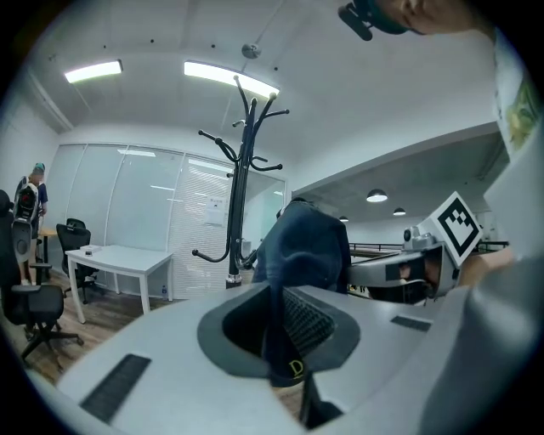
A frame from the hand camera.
- in the picture how much farther away the spot at (x=178, y=113) is than the coat stand located at (x=240, y=196)
A. 1.33m B. 2.59m C. 5.05m
- A.
- Looking at this photo, what's the depth of the spot at (x=269, y=162)?
A. 1.72m B. 2.50m C. 3.65m
- B.
- Give the depth of the spot at (x=376, y=187) relative to the camera.
A. 2.95m B. 14.18m C. 6.47m D. 1.35m
- A.
- Say which is more distant from the camera: the spot at (x=198, y=254) or the spot at (x=317, y=126).
A. the spot at (x=317, y=126) B. the spot at (x=198, y=254)
- A.
- is the spot at (x=227, y=209) closer than 1m to the camera
A. Yes B. No
- B.
